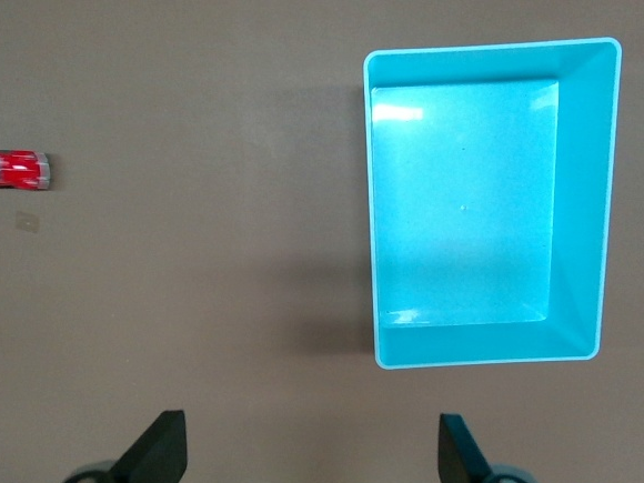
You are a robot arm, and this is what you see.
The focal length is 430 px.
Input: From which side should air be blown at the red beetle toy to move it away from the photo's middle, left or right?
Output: right
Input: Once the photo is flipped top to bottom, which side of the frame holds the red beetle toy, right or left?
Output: left
